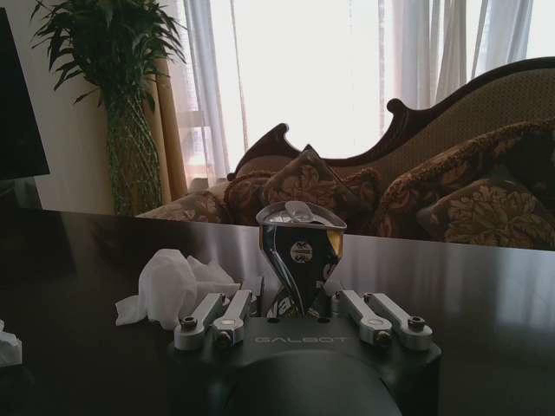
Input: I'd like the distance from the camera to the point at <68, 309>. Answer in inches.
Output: roughly 12 inches
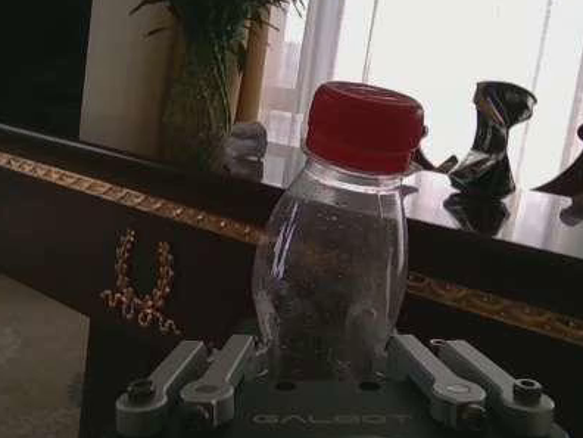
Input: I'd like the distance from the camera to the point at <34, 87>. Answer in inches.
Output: roughly 97 inches
